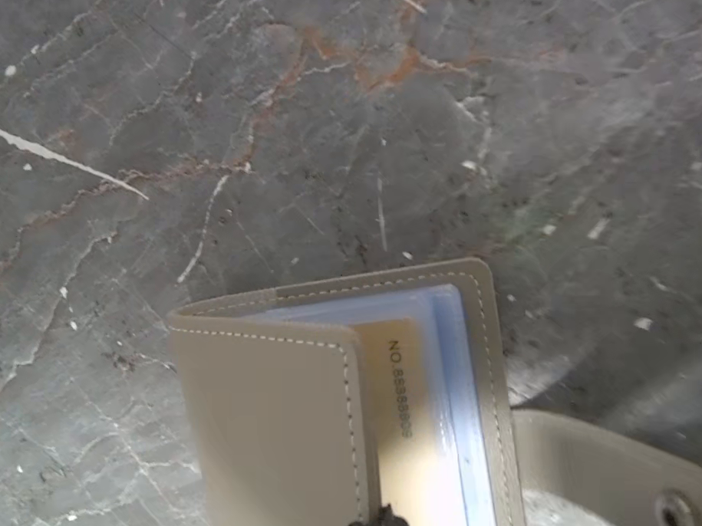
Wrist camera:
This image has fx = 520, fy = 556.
Prompt: What's the range from the camera to the spot at pixel (x=74, y=204)? No need to be exact.
Response: Approximately 154 mm

Prompt: For this photo, is the spot at pixel (x=420, y=219) or the spot at pixel (x=100, y=366) closer to the camera?
Response: The spot at pixel (x=420, y=219)

Prompt: Work out how far the spot at pixel (x=486, y=347) is from the camera's viewpoint. No need to be exact.
Response: Approximately 135 mm

